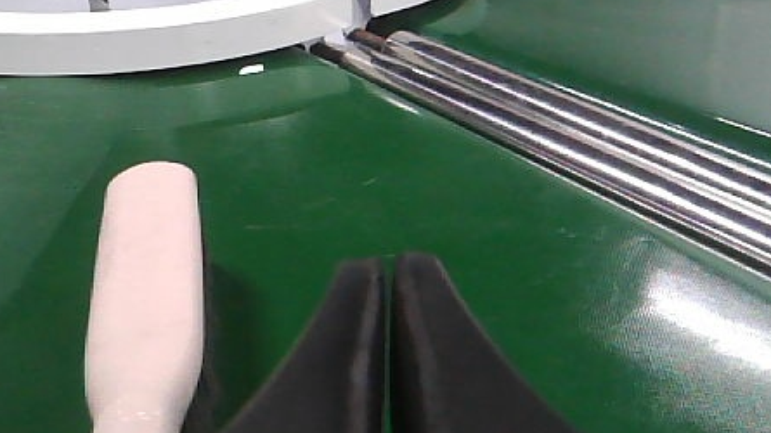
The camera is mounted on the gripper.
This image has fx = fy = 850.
> From the tips of the fingers, how far forward along the approach axis is the broom, in centimeters? No need to be exact.
The broom: 14 cm.
> From the tips of the fingers, how far forward along the approach axis is the rollers, in centimeters? No need to be exact.
The rollers: 35 cm.
> I need to line up with the broom. How far sideways, in centimeters? No need to be exact.
8 cm to the left to line up with the broom.
> Is the rollers located on the left relative to the gripper in this image?
Nope
